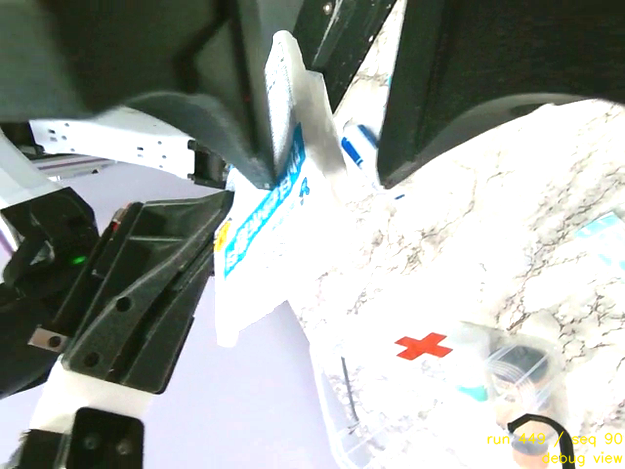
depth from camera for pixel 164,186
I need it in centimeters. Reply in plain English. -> Depth: 75.7 centimeters.
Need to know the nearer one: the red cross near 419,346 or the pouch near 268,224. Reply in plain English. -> The pouch, I think.
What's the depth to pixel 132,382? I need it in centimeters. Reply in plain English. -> Looks like 21.0 centimeters.
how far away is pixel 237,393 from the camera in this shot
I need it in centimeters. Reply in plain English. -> 64.0 centimeters from the camera.
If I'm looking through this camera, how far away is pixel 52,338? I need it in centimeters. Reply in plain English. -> That's 20.6 centimeters.
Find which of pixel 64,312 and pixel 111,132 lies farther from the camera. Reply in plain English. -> Pixel 111,132 is the more distant one.
